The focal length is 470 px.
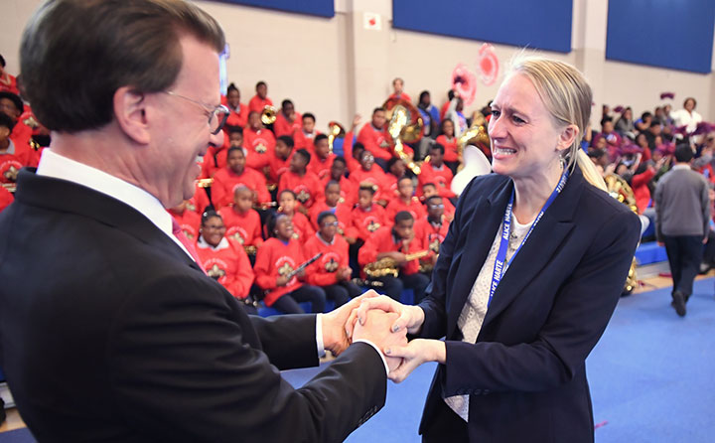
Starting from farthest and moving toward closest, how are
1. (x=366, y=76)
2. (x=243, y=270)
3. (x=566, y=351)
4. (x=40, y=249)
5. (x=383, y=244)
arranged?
1. (x=366, y=76)
2. (x=383, y=244)
3. (x=243, y=270)
4. (x=566, y=351)
5. (x=40, y=249)

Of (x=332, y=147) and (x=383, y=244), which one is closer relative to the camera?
(x=383, y=244)

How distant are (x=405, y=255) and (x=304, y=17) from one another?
535cm

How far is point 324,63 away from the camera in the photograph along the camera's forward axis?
850 cm

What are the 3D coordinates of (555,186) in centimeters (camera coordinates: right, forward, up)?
(59, 141, 11)

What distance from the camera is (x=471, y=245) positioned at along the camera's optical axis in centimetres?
146

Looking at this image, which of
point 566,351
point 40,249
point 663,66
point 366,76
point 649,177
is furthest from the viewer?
point 663,66

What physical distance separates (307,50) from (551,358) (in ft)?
26.2

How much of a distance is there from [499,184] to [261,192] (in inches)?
177

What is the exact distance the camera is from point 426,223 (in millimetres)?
5195

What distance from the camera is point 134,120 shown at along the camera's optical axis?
2.42 ft

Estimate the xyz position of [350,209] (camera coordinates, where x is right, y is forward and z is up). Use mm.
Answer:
(-93, 5879, 156)

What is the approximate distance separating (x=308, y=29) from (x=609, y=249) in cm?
797

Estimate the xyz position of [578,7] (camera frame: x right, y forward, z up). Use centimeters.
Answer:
(547, 1160, 529)

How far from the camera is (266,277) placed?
4.20 m

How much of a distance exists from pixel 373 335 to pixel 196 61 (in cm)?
80

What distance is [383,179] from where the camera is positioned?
21.9 feet

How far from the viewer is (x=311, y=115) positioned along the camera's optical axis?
7.62 m

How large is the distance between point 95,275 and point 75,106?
0.26 m

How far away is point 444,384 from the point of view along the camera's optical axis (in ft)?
4.16

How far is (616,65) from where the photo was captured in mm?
12656

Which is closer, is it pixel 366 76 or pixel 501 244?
pixel 501 244
